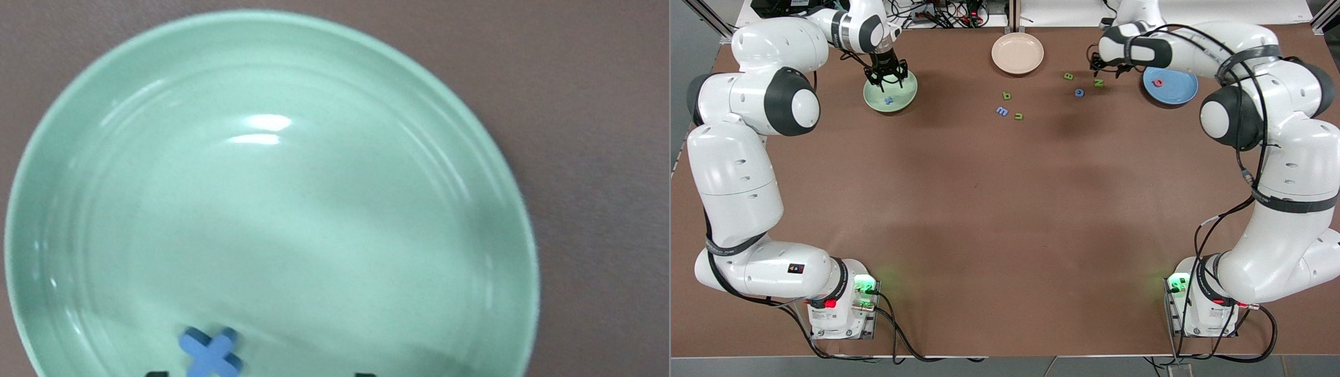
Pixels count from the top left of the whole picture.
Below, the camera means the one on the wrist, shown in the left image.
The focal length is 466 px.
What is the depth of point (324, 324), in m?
0.192
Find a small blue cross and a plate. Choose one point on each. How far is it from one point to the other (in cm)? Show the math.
Small blue cross: pixel (212, 355), depth ≈ 19.5 cm
Plate: pixel (428, 206), depth ≈ 17.0 cm
Difference across the image ≈ 10.3 cm
Depth difference = 19.5 − 17.0 = 2.5 cm
Straight-line distance = √(difference across the image² + depth difference²) = √(10.3² + 2.5²) = 10.6 cm
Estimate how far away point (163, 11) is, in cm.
17.6
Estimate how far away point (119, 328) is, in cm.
20.4
